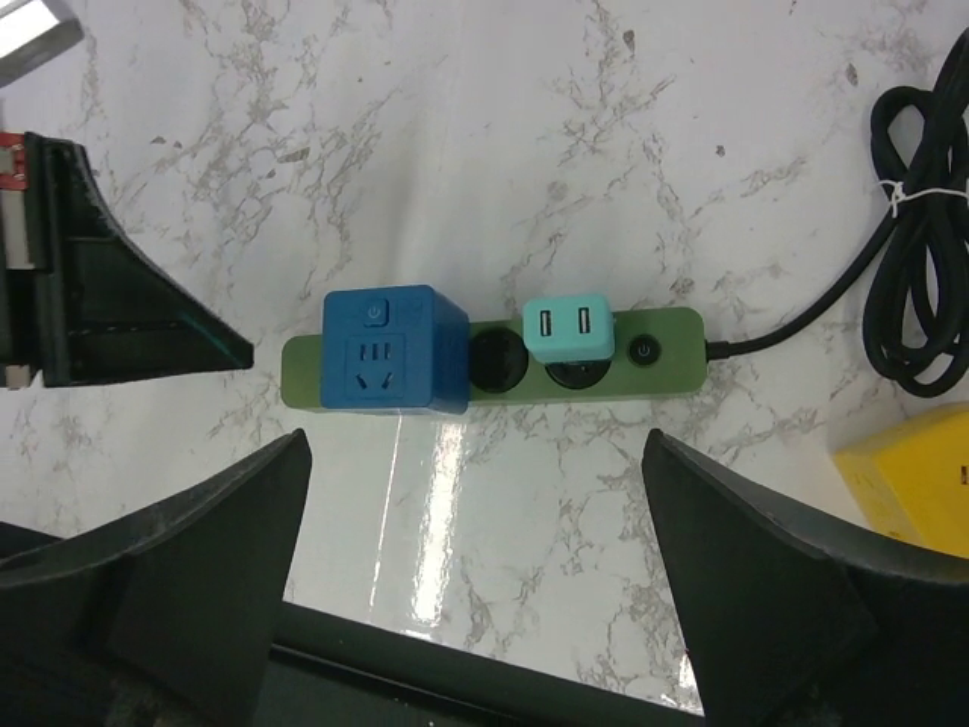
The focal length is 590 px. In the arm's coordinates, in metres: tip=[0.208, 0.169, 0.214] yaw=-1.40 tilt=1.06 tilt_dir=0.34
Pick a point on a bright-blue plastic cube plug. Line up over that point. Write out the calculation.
Bright-blue plastic cube plug: at (395, 341)
Where the gripper would land: (579, 459)
Gap right in the image: about -0.072 m
Gap up in the image: about 0.055 m
Image right, in the arm's axes = (cos(yaw), sin(yaw)) = (cos(-1.40), sin(-1.40)) = (0.170, -0.985)
Image up, in the arm's axes = (-sin(yaw), cos(yaw)) = (0.985, 0.170)
Move = gap right * image right + gap up * image up = -0.072 * (0.170, -0.985) + 0.055 * (0.985, 0.170) = (0.042, 0.080) m
Target = tip + move = (0.208, 0.169) + (0.042, 0.080) = (0.250, 0.249) m
Distance to move = sqrt(0.042^2 + 0.080^2) = 0.090 m
Lined up to begin with (within 0.02 m)? 0.090 >= 0.02, so no
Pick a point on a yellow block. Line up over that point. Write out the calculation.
Yellow block: at (906, 476)
Where the gripper would land: (579, 459)
Gap right in the image: about 0.145 m
Gap up in the image: about -0.009 m
Image right, in the arm's axes = (cos(yaw), sin(yaw)) = (cos(-1.40), sin(-1.40)) = (0.170, -0.985)
Image up, in the arm's axes = (-sin(yaw), cos(yaw)) = (0.985, 0.170)
Move = gap right * image right + gap up * image up = 0.145 * (0.170, -0.985) + (-0.009) * (0.985, 0.170) = (0.016, -0.144) m
Target = tip + move = (0.208, 0.169) + (0.016, -0.144) = (0.224, 0.025) m
Distance to move = sqrt(0.016^2 + (-0.144)^2) = 0.145 m
Lined up to begin with (within 0.02 m)? 0.145 >= 0.02, so no
